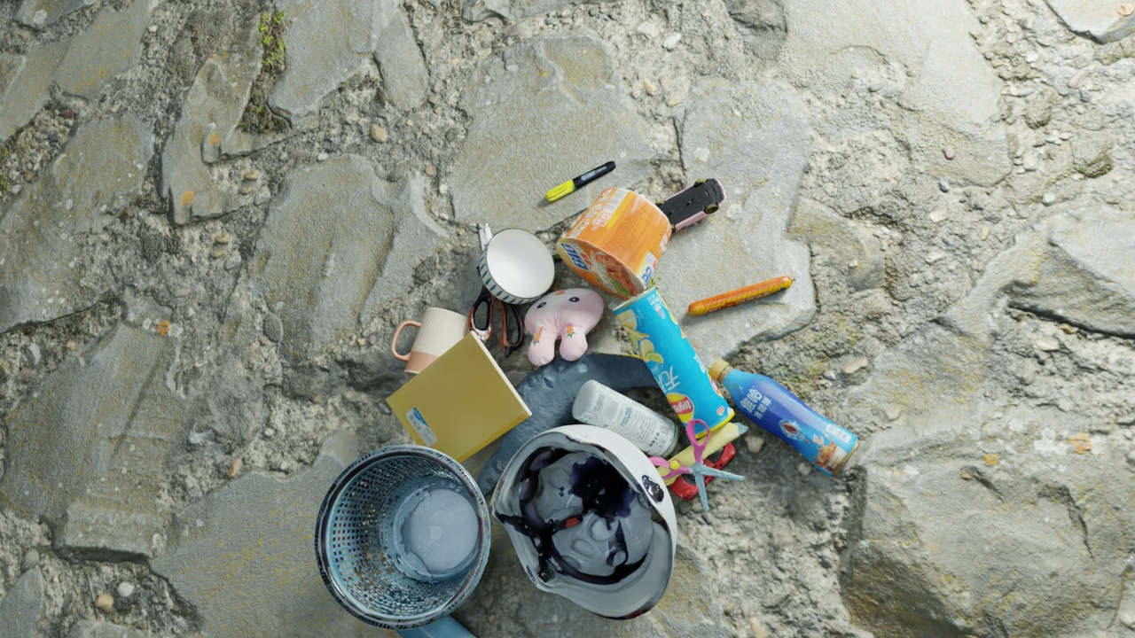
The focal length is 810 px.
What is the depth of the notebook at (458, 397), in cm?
117.8
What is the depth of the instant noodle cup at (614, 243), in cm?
119.7
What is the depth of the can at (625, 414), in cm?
112.4
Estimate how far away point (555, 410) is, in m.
1.135
